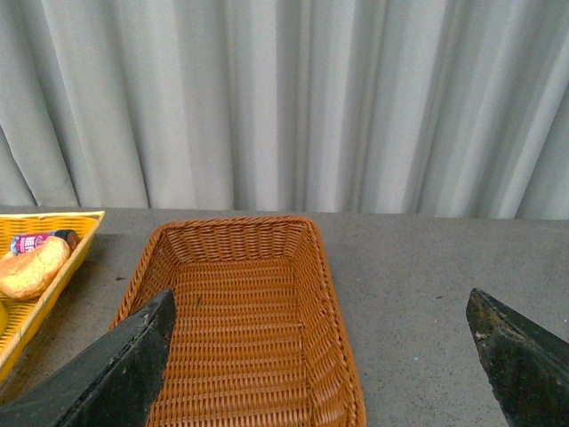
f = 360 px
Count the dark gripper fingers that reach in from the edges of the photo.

There are two gripper fingers.

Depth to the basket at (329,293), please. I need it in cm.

40.8

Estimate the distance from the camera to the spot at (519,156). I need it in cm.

63.1

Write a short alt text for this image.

A robot gripper over a gray speckled surface with an empty brown basket and, at the left, a yellow container holding a few items.

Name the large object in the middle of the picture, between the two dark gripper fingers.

An empty brown woven basket.

